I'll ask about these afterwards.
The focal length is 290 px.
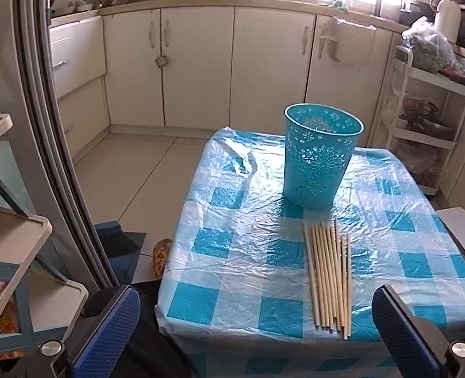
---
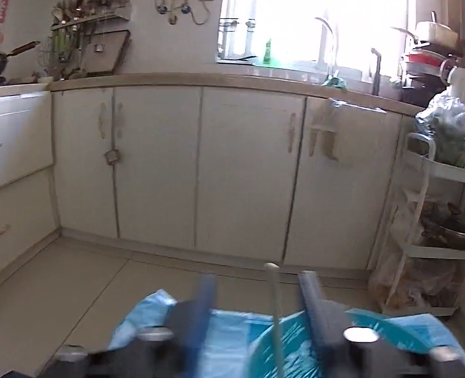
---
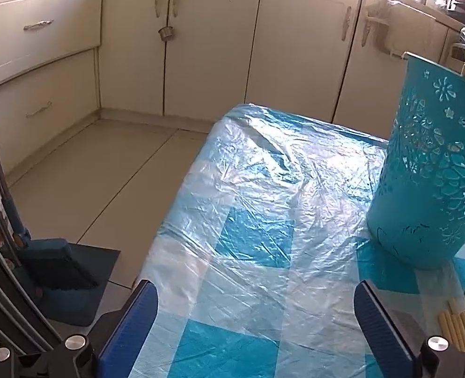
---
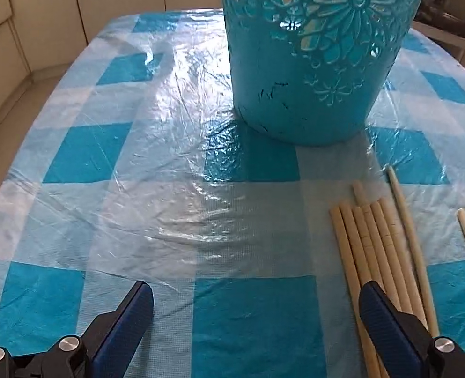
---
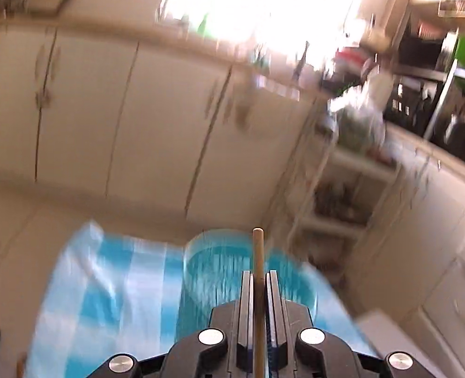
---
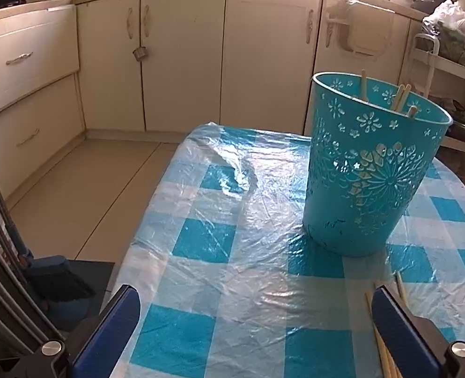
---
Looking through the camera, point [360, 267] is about 26.0cm away.
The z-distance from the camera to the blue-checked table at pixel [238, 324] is 20.9cm.
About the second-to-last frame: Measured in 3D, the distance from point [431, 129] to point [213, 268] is 127.7cm.
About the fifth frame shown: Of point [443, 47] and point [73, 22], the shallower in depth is point [73, 22].
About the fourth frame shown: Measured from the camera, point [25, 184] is 16.2cm away.
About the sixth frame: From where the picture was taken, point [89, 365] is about 6.6cm away.
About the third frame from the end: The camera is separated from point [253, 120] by 18.4cm.
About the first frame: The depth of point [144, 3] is 117.1cm.
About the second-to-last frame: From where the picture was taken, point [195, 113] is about 109.0cm away.
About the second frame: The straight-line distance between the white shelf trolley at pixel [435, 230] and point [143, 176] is 110.1cm.
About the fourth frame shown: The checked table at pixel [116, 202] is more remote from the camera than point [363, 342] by 5.1cm.
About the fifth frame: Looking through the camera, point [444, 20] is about 111.0cm away.
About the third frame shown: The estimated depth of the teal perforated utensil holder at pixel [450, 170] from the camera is 15.4cm.
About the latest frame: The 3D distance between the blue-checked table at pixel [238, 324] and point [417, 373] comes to 16.6cm.
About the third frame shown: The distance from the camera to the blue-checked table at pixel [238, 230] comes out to 22.5cm.
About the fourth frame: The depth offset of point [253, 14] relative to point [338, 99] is -2.5cm.
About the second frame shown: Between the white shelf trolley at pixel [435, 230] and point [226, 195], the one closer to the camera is the white shelf trolley at pixel [435, 230].
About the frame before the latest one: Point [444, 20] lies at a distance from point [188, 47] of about 145.2cm.
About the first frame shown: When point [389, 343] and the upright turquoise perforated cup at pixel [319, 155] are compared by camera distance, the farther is the upright turquoise perforated cup at pixel [319, 155].
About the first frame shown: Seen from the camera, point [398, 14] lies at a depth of 136.6cm.
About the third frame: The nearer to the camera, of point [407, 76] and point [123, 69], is point [407, 76].
